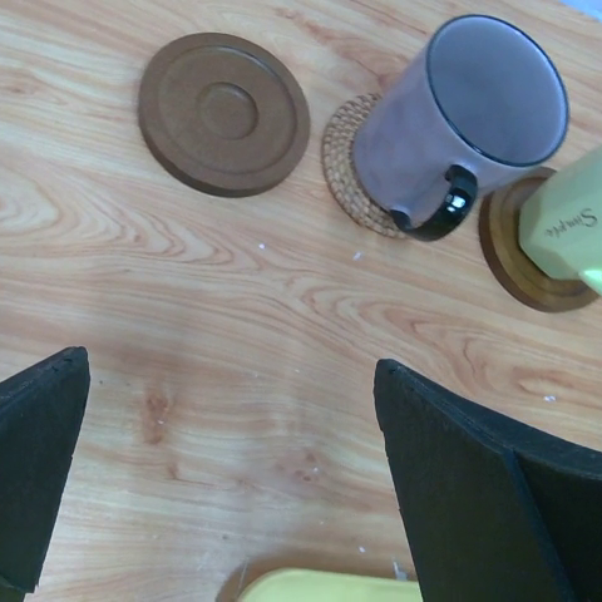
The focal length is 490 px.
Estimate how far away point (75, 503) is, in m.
0.242
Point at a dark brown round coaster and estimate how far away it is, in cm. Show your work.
Location: (222, 107)
Opposite edges: (143, 75), (301, 154)
Size in the image = sqrt((301 - 143)^2 + (154 - 75)^2) = 177 px
Real size: about 10.8 cm
Depth = focal length * real size / size in the image = 490 * 10.8 / 177 = 29.9 cm
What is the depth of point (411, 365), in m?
0.308
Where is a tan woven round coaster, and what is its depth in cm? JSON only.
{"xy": [345, 187], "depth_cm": 31.9}
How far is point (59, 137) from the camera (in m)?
0.282
